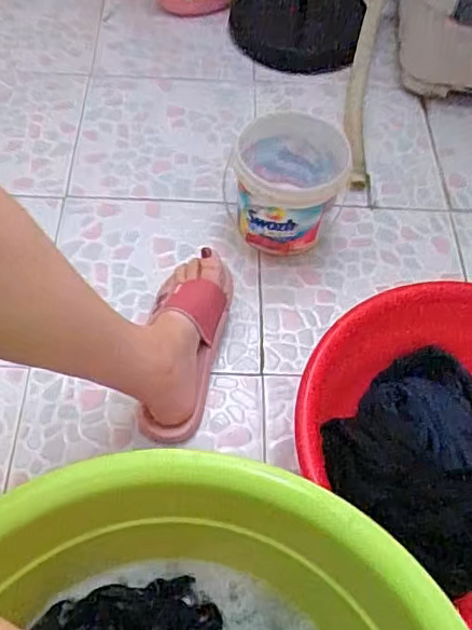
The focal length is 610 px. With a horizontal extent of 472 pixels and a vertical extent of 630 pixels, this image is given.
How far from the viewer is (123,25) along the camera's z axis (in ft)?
3.535

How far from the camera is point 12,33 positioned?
1041 mm

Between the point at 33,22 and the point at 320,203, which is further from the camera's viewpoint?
the point at 33,22

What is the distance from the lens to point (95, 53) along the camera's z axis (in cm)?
103.0

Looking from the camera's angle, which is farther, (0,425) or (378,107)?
(378,107)

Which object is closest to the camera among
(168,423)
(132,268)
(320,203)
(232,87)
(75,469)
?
(75,469)

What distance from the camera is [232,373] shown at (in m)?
0.767

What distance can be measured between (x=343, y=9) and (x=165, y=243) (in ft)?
2.168

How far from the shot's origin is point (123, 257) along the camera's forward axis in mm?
861

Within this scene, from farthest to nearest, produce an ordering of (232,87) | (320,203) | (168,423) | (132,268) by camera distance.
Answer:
(232,87)
(132,268)
(320,203)
(168,423)

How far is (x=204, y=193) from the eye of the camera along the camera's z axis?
3.029 feet

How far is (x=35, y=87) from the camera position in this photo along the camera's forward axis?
3.269ft

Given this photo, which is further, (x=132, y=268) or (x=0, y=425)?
(x=132, y=268)

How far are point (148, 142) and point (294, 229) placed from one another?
1.021ft

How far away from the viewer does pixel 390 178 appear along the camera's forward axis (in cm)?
97.3

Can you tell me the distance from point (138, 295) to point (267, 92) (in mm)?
445

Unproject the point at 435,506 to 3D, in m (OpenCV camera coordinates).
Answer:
(0.197, 0.189, 0.595)

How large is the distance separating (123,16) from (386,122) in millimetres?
493

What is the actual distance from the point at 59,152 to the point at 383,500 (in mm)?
684

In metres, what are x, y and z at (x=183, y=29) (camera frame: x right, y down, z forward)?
(-0.091, -0.493, 1.070)

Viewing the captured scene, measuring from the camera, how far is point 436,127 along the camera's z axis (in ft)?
3.382

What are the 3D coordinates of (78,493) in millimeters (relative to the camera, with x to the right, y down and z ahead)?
(-131, 148, 492)

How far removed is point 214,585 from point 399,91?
87.6 cm
